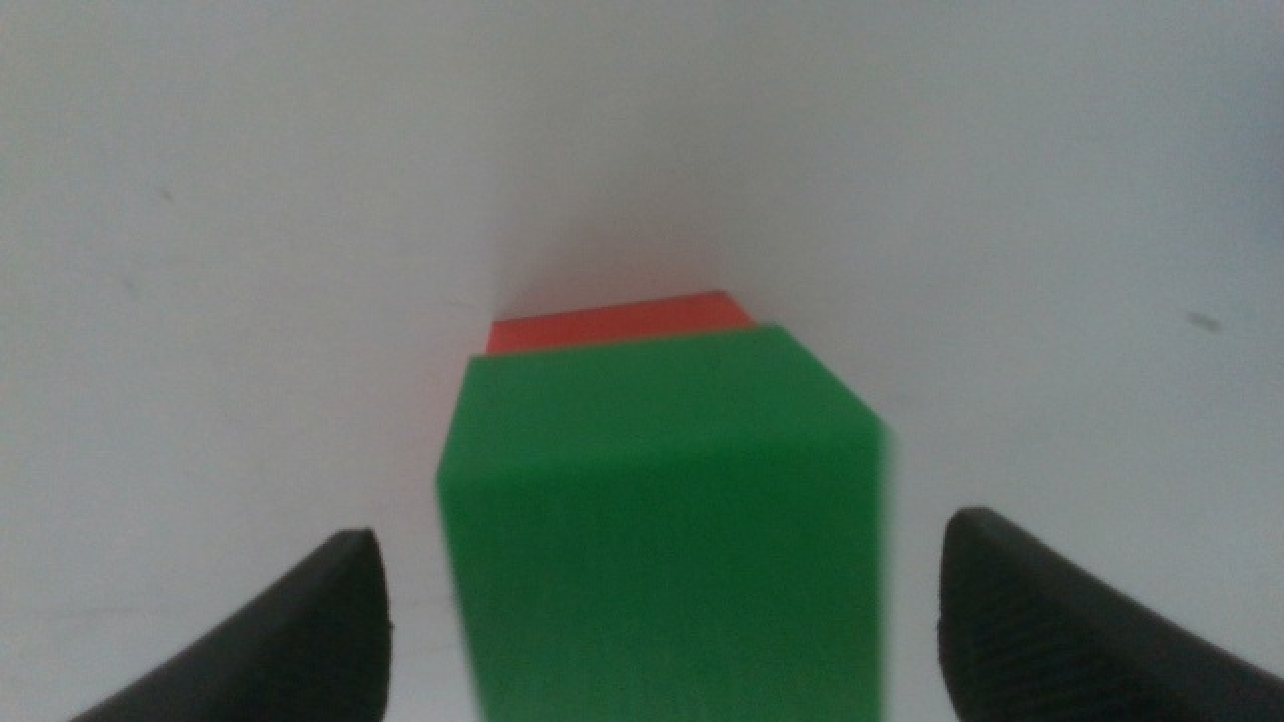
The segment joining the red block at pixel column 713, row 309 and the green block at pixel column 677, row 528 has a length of 6.4 cm.
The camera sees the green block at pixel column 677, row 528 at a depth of 12.5 cm.
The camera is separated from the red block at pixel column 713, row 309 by 17.9 cm.
